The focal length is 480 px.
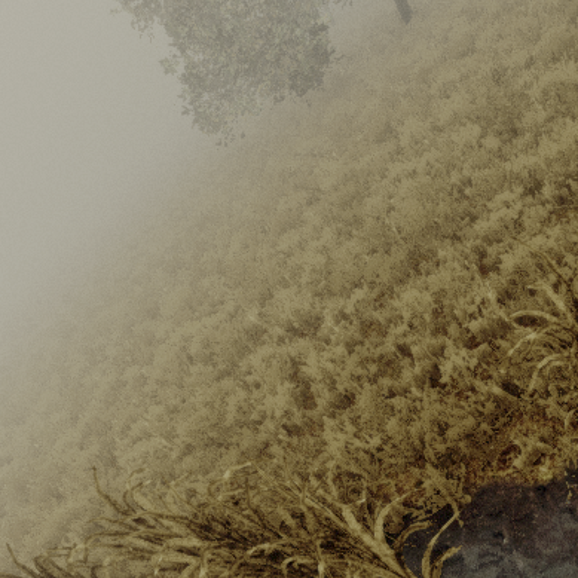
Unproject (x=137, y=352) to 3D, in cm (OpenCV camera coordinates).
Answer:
(-333, 149, 1079)

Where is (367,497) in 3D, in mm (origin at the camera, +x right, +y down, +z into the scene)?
(750, 1974, 4214)

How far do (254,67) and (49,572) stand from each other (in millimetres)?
17092

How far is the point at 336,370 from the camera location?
5.16 m

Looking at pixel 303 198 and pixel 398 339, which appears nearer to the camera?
pixel 398 339

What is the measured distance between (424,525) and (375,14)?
89.4 feet

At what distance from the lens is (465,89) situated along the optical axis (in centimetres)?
903

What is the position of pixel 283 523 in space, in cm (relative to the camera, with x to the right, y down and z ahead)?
(-4, 162, 309)

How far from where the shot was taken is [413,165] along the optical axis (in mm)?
8182

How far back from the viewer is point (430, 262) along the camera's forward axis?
6.36 metres

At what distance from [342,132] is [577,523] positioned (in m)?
11.4

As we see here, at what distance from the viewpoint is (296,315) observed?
24.7 ft

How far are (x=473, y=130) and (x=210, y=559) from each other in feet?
23.4

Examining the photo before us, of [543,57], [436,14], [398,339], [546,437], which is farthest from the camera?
[436,14]

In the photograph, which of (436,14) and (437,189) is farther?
(436,14)

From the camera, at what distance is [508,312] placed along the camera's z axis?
4653 millimetres

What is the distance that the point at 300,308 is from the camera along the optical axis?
7418mm

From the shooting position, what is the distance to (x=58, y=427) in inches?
418

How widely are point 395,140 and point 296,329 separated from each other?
185 inches

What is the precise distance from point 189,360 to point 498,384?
6406mm

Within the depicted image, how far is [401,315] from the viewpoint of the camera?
18.8 feet

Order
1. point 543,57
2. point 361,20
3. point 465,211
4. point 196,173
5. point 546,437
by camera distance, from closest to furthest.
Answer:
point 546,437, point 465,211, point 543,57, point 196,173, point 361,20

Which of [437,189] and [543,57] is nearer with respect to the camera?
[437,189]
